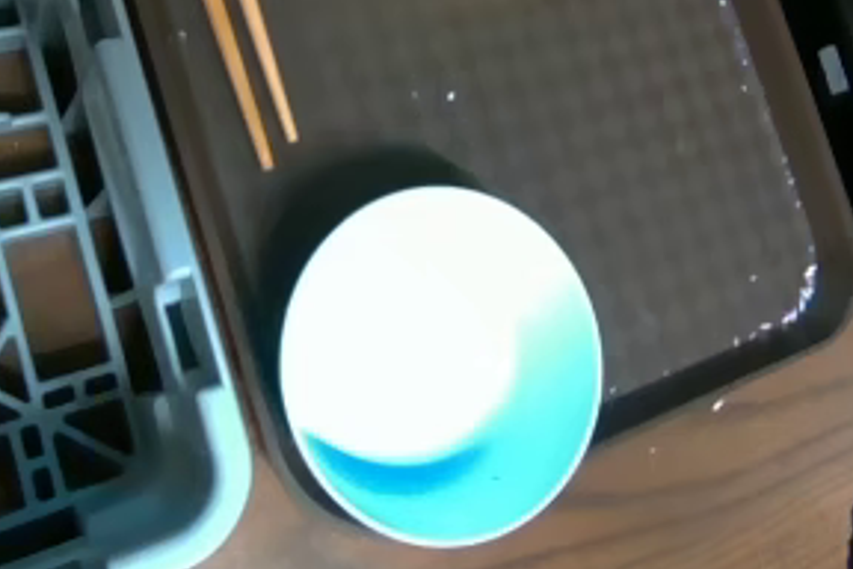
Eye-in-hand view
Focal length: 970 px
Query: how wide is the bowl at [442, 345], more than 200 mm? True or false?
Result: False
